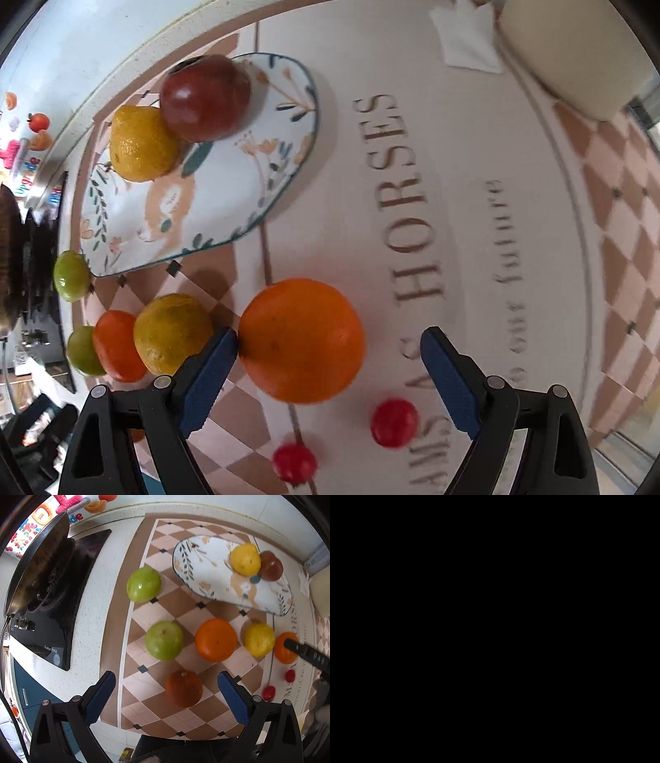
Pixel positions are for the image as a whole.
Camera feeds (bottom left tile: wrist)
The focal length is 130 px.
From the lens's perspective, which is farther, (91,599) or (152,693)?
(91,599)

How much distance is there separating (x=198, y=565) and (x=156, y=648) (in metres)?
0.18

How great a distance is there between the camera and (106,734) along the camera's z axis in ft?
2.96

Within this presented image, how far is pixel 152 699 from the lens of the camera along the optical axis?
0.646 ft

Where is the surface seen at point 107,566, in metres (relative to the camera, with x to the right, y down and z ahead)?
(-0.133, -0.157, 0.236)

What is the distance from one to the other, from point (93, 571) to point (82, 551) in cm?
11.7

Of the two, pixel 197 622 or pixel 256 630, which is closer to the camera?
pixel 256 630

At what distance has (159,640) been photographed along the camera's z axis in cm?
14.8

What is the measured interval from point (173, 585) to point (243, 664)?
7.47 inches

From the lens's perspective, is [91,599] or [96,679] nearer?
[96,679]

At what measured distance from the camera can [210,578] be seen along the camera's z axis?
20.5 cm

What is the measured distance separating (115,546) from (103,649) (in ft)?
0.81

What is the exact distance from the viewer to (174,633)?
155 millimetres

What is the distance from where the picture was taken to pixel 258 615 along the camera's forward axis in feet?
0.65

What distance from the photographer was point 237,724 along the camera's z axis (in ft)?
0.58

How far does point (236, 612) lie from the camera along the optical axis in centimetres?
20.2

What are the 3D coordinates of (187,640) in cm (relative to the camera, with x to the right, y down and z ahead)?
(3.5, 0.9, 20.4)
